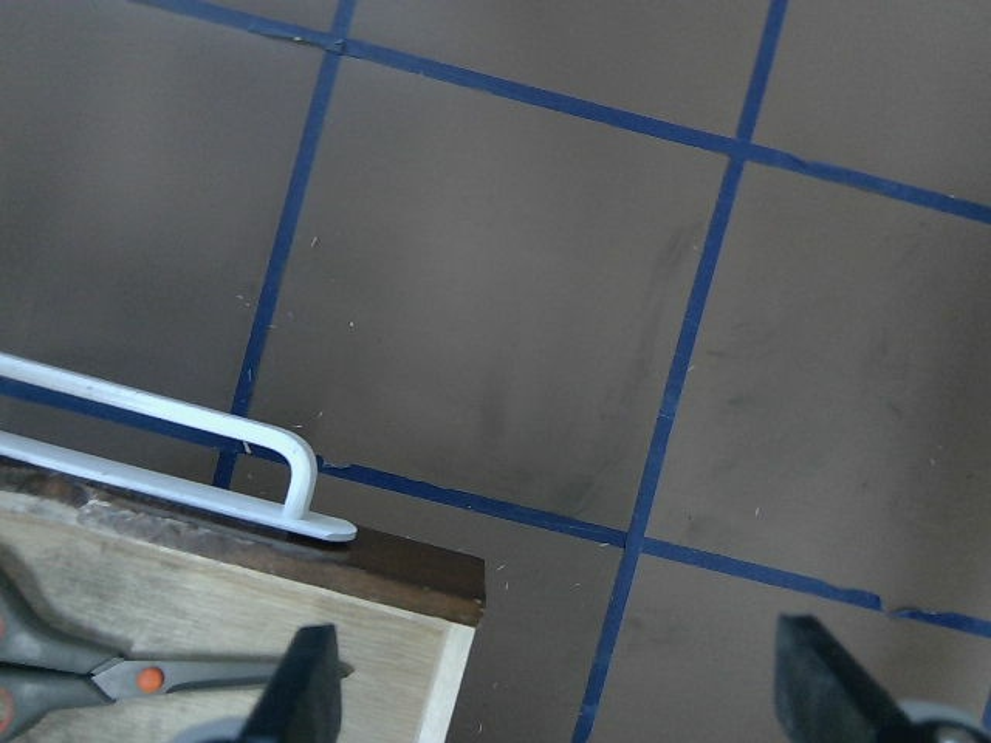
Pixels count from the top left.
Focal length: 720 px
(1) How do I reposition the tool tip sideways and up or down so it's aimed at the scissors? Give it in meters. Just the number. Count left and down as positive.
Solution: [0.20, 0.08]
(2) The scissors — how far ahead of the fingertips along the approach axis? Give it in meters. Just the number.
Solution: 0.13
